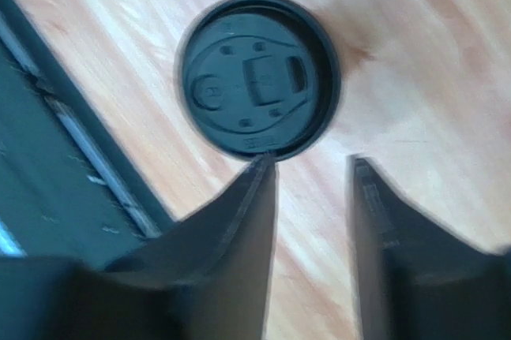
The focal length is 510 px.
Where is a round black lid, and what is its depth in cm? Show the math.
Pixel: (257, 64)
Edges: (180, 76), (340, 76)
Span in the image = 340 − 180 = 160 px
Real span ≈ 8.2 cm
Distance = focal length × real span / span in the image = 510 × 8.2 / 160 = 26.1 cm
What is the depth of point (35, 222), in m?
0.44
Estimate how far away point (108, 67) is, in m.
0.40
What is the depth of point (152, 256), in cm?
7.7
